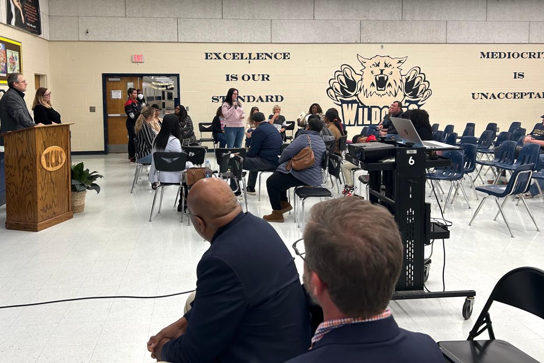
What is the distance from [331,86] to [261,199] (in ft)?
20.4

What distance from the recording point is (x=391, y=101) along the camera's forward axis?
12867 millimetres

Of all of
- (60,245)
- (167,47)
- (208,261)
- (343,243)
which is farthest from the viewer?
(167,47)

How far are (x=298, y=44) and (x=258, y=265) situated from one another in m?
11.1

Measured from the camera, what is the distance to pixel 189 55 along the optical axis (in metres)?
12.0

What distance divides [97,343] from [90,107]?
9.96 meters

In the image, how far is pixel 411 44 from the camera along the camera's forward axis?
1264 centimetres

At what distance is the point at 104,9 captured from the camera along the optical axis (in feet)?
38.2

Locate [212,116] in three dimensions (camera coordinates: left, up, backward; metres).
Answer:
(1.41, 1.53, -12.31)

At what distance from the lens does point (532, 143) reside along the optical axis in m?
6.88

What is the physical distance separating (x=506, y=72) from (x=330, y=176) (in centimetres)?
737

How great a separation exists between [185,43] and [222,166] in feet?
22.5

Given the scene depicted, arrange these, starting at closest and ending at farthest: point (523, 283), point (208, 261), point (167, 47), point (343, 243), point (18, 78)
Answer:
1. point (343, 243)
2. point (208, 261)
3. point (523, 283)
4. point (18, 78)
5. point (167, 47)

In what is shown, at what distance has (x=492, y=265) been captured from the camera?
421 cm

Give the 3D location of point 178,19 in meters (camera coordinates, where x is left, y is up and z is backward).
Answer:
(2.13, 3.69, -11.88)

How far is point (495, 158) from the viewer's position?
7.80m

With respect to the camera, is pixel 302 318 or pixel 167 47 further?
pixel 167 47

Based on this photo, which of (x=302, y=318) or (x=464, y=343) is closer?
(x=302, y=318)

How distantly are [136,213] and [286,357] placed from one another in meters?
4.78

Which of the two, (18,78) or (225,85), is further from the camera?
(225,85)

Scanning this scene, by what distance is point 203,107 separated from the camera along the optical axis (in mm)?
12227

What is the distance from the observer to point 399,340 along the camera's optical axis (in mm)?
1081

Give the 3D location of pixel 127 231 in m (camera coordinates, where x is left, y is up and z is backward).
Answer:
(1.48, -0.51, -5.34)
